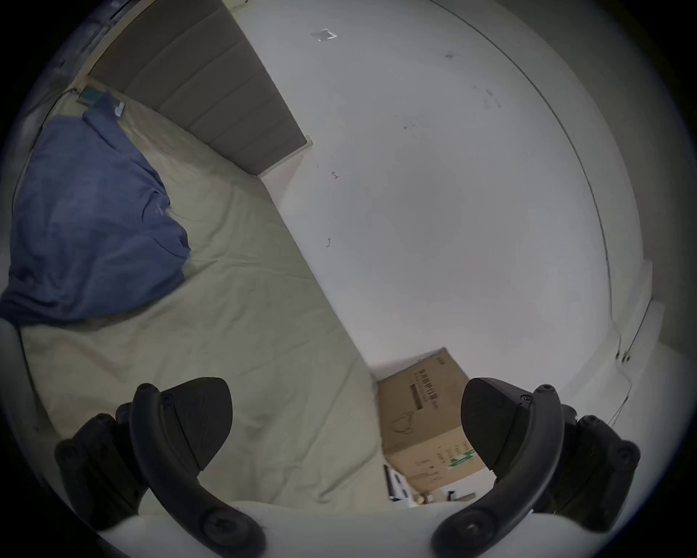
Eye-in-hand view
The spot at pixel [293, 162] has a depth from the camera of 109.5 cm.
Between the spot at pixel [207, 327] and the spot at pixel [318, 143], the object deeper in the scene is the spot at pixel [318, 143].
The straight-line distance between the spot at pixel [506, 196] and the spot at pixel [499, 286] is 60.2 cm.
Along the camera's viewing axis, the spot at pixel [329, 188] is 111.3 cm out.
